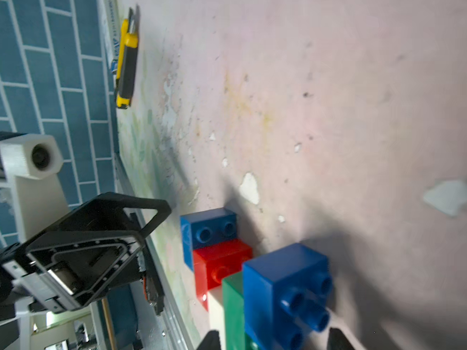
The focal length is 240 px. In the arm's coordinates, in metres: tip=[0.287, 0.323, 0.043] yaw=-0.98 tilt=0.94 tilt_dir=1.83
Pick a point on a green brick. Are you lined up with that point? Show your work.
Green brick: at (233, 332)
Going straight down, the gripper lands at: (267, 338)
Gap right in the picture ~ -0.024 m
Gap up in the picture ~ -0.013 m (as if seen from straight overhead; perspective puts the point's pixel above the landing spot)
Picture right, in the arm's axes = (cos(yaw), sin(yaw)) = (cos(-0.98), sin(-0.98)) = (0.557, -0.830)
Picture up, in the arm's axes = (-sin(yaw), cos(yaw)) = (0.830, 0.557)
Move = gap right * picture right + gap up * picture up = -0.024 * (0.557, -0.830) + (-0.013) * (0.830, 0.557) = (-0.024, 0.013) m
New position = tip + move = (0.287, 0.323) + (-0.024, 0.013) = (0.263, 0.336) m
Distance to move = sqrt((-0.024)**2 + 0.013**2) = 0.027 m
Lined up (within 0.02 m)? 0.027 >= 0.02, so no
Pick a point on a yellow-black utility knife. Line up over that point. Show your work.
Yellow-black utility knife: at (127, 63)
Going straight down, the gripper lands at: (267, 338)
Gap right in the picture ~ -0.305 m
Gap up in the picture ~ 0.167 m
Picture right, in the arm's axes = (cos(yaw), sin(yaw)) = (cos(-0.98), sin(-0.98)) = (0.557, -0.830)
Picture up, in the arm's axes = (-sin(yaw), cos(yaw)) = (0.830, 0.557)
Move = gap right * picture right + gap up * picture up = -0.305 * (0.557, -0.830) + 0.167 * (0.830, 0.557) = (-0.031, 0.346) m
New position = tip + move = (0.287, 0.323) + (-0.031, 0.346) = (0.256, 0.669) m
Distance to move = sqrt((-0.031)**2 + 0.346**2) = 0.347 m
Lined up already (within 0.02 m)? 0.347 >= 0.02, so no
